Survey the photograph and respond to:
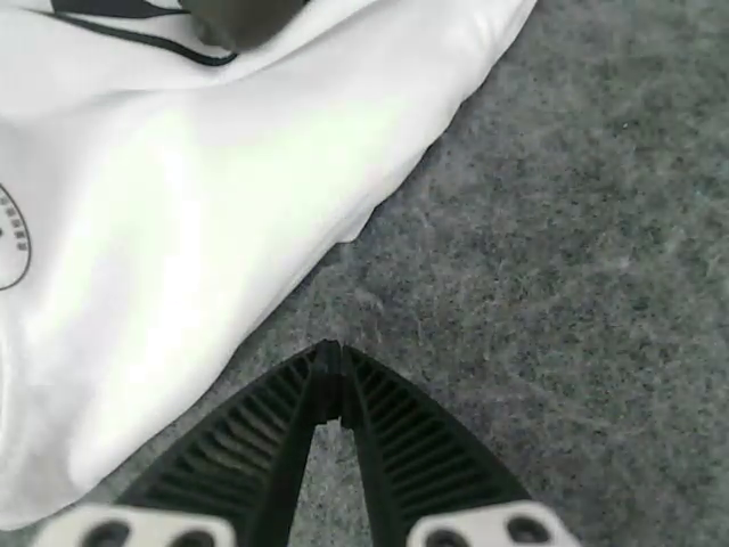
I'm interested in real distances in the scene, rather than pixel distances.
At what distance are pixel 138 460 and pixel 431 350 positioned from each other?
0.08m

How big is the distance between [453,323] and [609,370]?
1.55 inches

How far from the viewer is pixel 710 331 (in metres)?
0.13

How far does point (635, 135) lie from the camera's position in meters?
0.13

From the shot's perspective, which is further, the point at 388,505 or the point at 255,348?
the point at 255,348

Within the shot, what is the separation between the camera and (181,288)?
145 mm

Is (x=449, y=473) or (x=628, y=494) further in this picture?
(x=628, y=494)

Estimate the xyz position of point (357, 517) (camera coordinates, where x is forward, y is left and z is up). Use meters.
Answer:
(0.127, 0.004, -0.060)

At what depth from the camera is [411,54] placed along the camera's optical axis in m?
0.14

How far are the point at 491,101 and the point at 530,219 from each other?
0.03 metres

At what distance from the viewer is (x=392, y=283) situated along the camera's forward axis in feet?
0.43

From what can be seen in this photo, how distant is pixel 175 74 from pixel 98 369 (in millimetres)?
83

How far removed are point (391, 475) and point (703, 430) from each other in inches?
3.35

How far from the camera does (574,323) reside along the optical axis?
0.421ft

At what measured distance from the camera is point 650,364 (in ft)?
0.41

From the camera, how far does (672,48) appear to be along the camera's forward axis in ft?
0.44

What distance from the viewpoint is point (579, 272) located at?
129 mm

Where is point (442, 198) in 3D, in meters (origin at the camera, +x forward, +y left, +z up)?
(0.134, -0.018, 0.020)

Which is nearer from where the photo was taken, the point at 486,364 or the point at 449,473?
the point at 449,473

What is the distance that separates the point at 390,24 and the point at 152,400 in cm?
11.5

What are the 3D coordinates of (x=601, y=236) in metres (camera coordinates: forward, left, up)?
(0.130, -0.057, 0.009)
